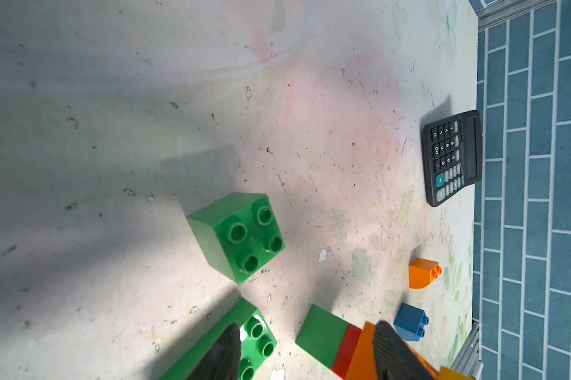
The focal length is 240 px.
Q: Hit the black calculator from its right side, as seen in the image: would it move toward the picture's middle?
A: yes
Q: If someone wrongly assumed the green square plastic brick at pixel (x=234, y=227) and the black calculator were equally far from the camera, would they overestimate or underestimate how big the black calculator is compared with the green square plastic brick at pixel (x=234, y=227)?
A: underestimate
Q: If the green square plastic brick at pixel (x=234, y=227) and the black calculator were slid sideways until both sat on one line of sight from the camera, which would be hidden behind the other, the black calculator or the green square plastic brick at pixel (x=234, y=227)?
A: the black calculator
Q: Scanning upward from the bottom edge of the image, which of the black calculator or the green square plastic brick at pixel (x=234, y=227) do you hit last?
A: the black calculator
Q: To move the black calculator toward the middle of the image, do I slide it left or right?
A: left
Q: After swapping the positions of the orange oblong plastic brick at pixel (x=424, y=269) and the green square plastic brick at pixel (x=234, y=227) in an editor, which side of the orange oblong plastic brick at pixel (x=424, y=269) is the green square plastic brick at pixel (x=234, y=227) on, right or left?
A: right
